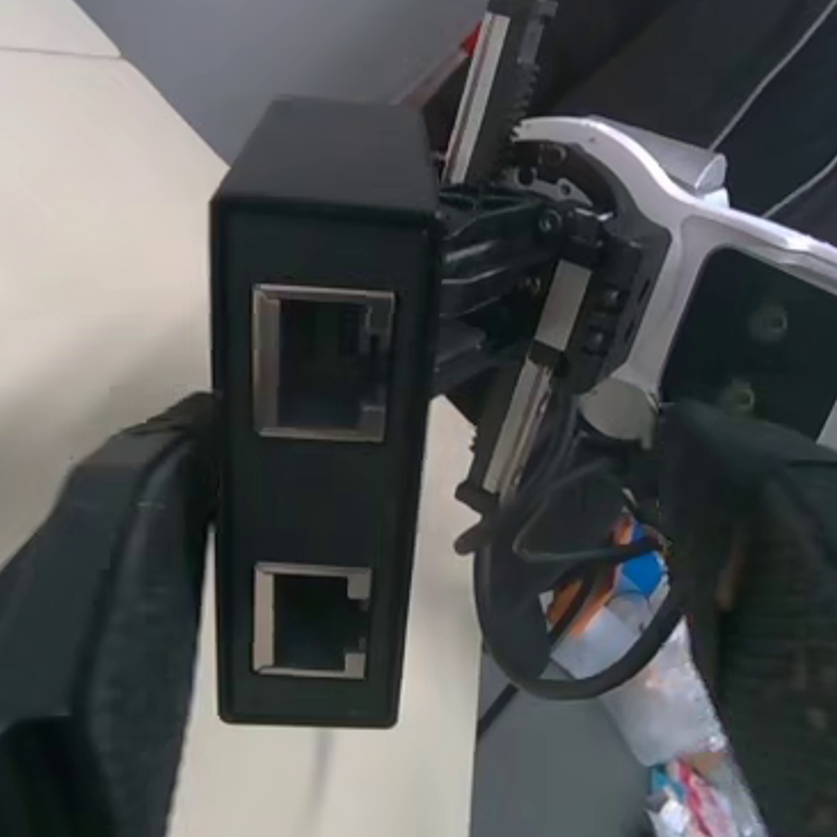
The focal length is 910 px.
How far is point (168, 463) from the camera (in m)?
0.085
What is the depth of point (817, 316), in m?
0.157
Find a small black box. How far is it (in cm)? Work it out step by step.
Position in the image: (328, 229)
Opposite edges: (222, 409), (425, 415)
Apparent size = √((425 - 222)² + (415 - 409)²) = 203 px
Real size ≈ 2.0 cm
Depth = focal length × real size / apparent size = 910 × 2.0 / 203 = 9.0 cm
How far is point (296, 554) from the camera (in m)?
0.090
